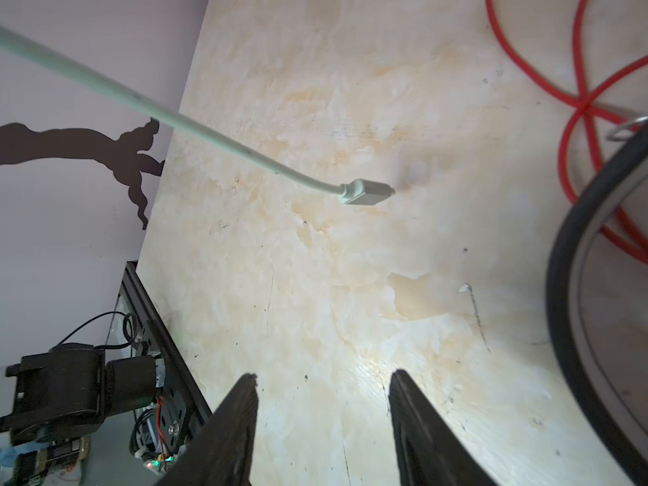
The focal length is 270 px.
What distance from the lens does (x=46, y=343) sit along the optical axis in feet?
1.84

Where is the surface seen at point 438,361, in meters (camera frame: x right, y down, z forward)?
(0.069, 0.066, 0.168)

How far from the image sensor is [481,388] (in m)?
0.15

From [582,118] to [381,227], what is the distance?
0.12m

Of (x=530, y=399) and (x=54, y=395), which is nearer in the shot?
(x=530, y=399)

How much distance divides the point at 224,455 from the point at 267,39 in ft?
1.33

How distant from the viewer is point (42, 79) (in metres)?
0.44

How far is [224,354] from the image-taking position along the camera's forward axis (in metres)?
0.32

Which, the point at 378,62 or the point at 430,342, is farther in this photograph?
the point at 378,62

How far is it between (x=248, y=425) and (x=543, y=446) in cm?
14.1

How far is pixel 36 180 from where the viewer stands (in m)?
0.47

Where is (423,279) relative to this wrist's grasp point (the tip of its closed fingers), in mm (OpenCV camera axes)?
(66, -24, 83)

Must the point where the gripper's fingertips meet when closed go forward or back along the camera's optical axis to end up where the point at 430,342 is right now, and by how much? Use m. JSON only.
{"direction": "forward", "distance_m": 0.076}

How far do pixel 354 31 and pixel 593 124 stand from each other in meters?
0.20

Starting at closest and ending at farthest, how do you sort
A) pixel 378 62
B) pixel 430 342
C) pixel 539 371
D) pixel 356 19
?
pixel 539 371, pixel 430 342, pixel 378 62, pixel 356 19

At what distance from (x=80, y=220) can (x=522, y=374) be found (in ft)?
2.33

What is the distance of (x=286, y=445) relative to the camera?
240 millimetres

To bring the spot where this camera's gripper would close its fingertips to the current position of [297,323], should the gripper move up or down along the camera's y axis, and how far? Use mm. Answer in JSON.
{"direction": "down", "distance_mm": 21}

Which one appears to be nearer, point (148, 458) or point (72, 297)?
point (148, 458)

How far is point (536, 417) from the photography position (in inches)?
5.40

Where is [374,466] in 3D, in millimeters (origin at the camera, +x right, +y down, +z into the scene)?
(33, 138, 188)

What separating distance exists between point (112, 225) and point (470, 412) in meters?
0.69

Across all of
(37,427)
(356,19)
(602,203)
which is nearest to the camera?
(602,203)

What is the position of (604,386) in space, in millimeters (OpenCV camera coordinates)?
(108, 52, 109)

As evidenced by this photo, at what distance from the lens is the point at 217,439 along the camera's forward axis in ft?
0.22

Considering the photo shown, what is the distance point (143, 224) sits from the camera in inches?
24.01

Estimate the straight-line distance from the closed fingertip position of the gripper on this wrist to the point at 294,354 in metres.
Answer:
0.16
